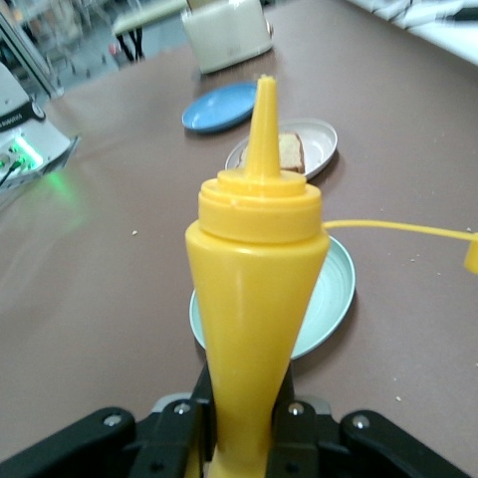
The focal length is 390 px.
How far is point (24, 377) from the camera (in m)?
0.491
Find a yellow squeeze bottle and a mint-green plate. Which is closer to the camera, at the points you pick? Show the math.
Yellow squeeze bottle: at (257, 243), depth ≈ 9.7 cm
Mint-green plate: at (332, 296), depth ≈ 43.0 cm
Comparison: 9.7 < 43.0
Closer to the camera: yellow squeeze bottle
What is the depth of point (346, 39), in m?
1.025
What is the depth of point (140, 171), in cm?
81.4
